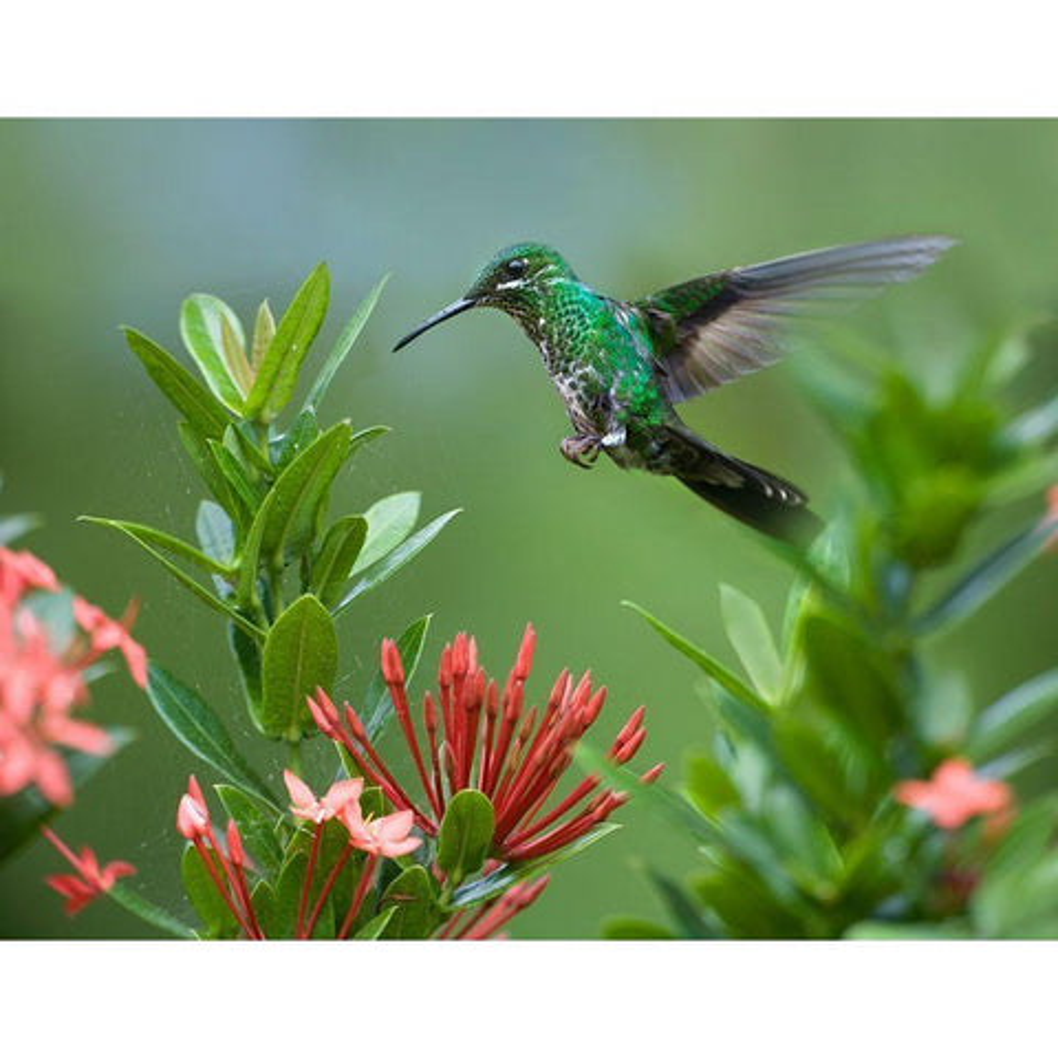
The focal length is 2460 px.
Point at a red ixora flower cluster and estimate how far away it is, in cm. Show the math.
Location: (494, 750)
Edge pixels: (309, 702), (649, 781)
Size in pixels = √((649 − 309)² + (781 − 702)²) = 349 px
Actual size ≈ 7.3 cm
Distance from the camera = focal length × actual size / size in pixels = 2460 × 7.3 / 349 = 51.5 cm
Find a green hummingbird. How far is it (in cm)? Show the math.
Location: (677, 355)
Edge pixels: (395, 351), (951, 245)
Size in pixels = √((951 − 395)² + (351 − 245)²) = 566 px
Actual size ≈ 14.8 cm
Distance from the camera = focal length × actual size / size in pixels = 2460 × 14.8 / 566 = 64.3 cm
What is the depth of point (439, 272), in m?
0.758
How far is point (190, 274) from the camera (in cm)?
71.4
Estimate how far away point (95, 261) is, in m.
0.749
